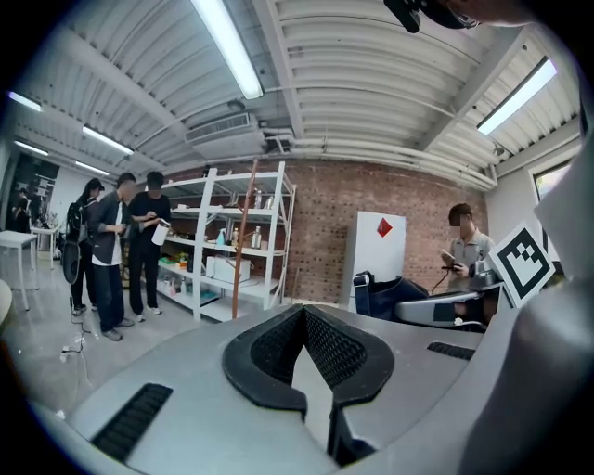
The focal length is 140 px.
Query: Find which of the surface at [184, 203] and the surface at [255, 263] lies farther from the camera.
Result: The surface at [184, 203].
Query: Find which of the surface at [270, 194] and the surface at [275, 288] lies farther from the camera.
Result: The surface at [270, 194].
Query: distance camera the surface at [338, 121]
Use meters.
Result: ~1.62 m.
